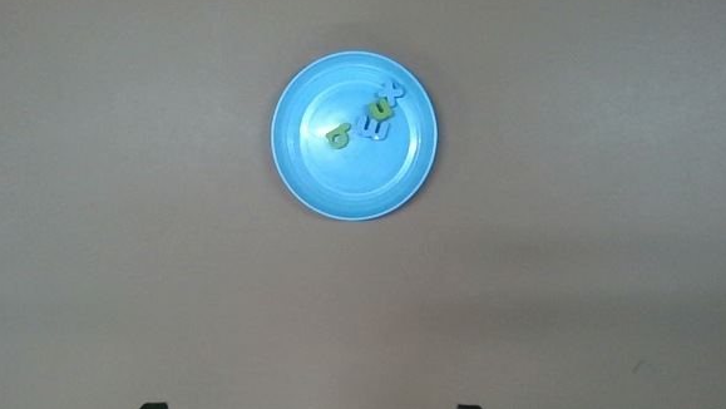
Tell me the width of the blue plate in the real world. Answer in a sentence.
Width-wise, the blue plate comes in at 7.9 in.
